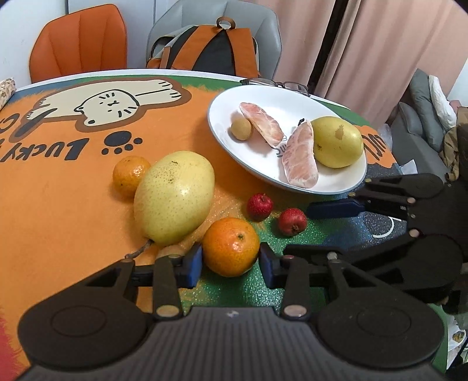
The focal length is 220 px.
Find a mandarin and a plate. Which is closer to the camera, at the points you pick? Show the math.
Mandarin: at (230, 246), depth: about 13.7 cm
Plate: at (234, 97), depth: about 27.3 cm
Depths: 13.7 < 27.3
Closer: mandarin
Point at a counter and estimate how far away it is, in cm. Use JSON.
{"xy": [58, 190], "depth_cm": 18.5}
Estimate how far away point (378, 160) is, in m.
0.31
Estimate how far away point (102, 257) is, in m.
0.16
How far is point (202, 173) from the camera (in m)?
0.16
